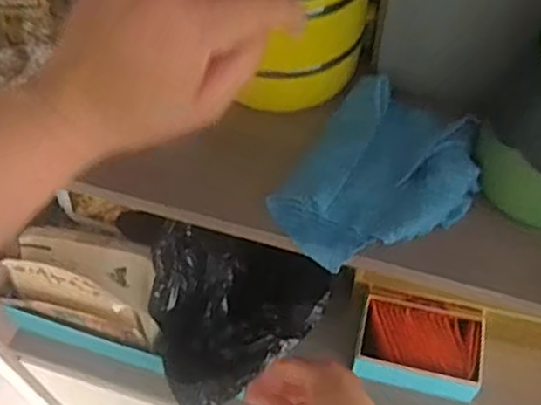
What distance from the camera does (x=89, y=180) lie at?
581 mm

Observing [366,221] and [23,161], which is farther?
[366,221]

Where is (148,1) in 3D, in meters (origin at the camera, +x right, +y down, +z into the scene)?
(-0.052, -0.087, 0.276)

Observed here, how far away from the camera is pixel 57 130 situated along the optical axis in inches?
11.98

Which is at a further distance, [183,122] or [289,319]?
[289,319]

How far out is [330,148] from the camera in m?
0.517

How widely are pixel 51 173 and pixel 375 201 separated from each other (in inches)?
10.26

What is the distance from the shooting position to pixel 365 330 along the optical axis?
0.914 metres

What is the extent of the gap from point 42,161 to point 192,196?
0.981ft

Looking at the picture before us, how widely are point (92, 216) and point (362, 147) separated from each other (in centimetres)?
56.1

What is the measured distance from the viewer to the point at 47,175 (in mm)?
311

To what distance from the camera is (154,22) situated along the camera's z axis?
0.908ft

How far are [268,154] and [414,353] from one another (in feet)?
1.474

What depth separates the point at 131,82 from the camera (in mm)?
292

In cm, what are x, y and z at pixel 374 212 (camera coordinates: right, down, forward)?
(7.9, 0.8, 49.0)

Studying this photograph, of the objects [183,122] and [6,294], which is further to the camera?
[6,294]

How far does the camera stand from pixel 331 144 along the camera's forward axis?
0.519 metres

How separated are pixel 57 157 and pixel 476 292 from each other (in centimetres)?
75.6

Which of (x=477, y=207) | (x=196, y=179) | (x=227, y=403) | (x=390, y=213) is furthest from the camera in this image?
(x=227, y=403)

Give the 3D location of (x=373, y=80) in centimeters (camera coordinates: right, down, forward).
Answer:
(8.6, -10.2, 53.7)

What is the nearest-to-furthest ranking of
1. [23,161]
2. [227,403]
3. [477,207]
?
[23,161] < [477,207] < [227,403]

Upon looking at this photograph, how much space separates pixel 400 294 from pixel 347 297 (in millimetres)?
78

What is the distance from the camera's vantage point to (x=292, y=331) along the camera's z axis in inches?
33.84
